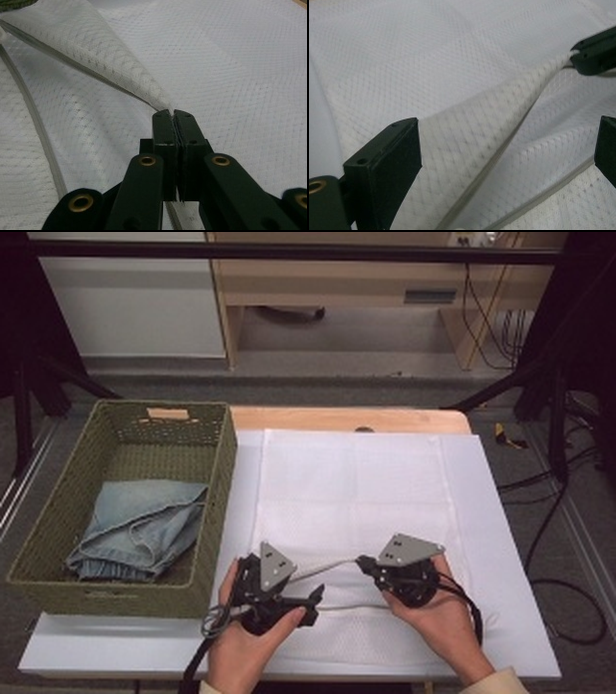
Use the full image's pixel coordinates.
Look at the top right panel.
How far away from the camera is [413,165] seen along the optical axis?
0.305ft

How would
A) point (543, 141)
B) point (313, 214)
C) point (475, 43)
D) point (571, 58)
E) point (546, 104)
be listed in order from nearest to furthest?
point (313, 214) < point (571, 58) < point (543, 141) < point (546, 104) < point (475, 43)

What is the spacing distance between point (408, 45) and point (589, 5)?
27.4 cm

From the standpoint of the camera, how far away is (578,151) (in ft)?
0.57

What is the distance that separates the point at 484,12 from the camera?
313 millimetres

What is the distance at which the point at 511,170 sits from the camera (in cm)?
17.0

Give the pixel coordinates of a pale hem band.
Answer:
(508, 140)

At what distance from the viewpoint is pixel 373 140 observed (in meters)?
0.08

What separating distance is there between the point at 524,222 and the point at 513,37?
0.718 ft

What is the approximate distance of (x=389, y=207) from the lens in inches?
3.00

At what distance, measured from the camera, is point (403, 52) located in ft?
0.89

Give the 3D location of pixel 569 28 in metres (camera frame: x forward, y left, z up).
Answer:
(0.280, -0.146, 0.119)

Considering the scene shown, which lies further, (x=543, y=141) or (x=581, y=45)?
(x=543, y=141)

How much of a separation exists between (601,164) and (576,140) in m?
0.11

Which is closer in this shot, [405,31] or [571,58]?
[571,58]

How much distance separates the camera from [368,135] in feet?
0.68

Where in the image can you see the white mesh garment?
(439, 71)

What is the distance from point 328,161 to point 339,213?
163 mm

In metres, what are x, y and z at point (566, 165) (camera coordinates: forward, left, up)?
(0.170, -0.086, -0.042)
